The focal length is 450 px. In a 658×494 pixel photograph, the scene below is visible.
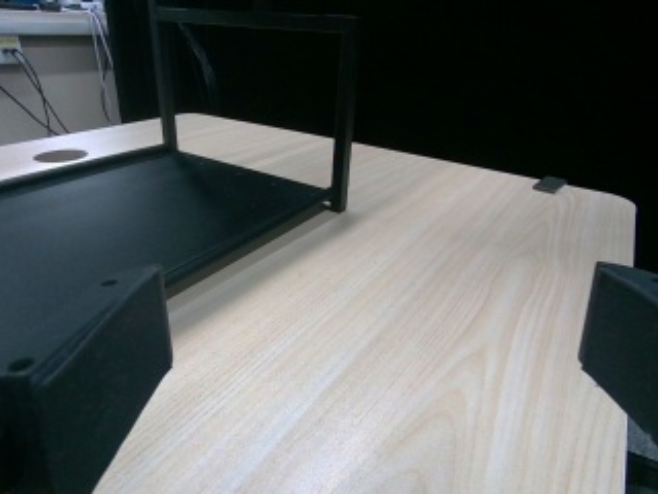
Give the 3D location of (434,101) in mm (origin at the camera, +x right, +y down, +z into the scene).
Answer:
(245, -335, 1026)

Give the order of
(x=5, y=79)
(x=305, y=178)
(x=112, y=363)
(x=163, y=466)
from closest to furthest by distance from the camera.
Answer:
(x=112, y=363) → (x=163, y=466) → (x=305, y=178) → (x=5, y=79)

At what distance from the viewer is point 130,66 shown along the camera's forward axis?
131.1 centimetres

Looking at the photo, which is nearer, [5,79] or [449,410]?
[449,410]

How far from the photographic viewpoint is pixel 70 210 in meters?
0.316

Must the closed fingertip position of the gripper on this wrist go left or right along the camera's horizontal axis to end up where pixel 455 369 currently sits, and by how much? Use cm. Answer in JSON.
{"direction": "right", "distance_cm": 4.6}

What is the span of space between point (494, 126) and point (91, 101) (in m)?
1.453

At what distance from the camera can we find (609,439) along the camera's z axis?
6.67 inches

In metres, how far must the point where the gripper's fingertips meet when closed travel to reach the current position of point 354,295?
0.144

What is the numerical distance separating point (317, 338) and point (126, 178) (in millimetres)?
248

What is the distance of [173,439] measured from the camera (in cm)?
16.3

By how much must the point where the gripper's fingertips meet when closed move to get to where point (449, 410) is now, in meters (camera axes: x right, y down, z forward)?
(0.037, 0.059, 0.067)

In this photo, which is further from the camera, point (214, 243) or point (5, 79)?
point (5, 79)

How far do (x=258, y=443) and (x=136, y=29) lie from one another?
4.550ft

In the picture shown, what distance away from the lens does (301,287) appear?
0.857ft

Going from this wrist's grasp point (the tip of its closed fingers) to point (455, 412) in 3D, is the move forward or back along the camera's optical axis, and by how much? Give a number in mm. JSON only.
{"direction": "forward", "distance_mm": 66}

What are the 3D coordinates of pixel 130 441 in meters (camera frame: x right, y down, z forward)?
(-0.072, 0.070, 0.162)

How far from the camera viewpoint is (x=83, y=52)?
1.603 m

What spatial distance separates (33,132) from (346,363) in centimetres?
173.9

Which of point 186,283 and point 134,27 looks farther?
point 134,27

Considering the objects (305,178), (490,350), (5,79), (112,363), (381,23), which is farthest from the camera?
(5,79)

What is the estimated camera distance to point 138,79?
52.01 inches

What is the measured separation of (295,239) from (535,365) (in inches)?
6.96

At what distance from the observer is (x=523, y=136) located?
0.946 meters

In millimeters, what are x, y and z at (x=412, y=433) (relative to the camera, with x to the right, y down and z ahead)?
(32, 71, 170)

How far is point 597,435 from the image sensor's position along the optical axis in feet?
0.562

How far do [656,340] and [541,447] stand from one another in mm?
108
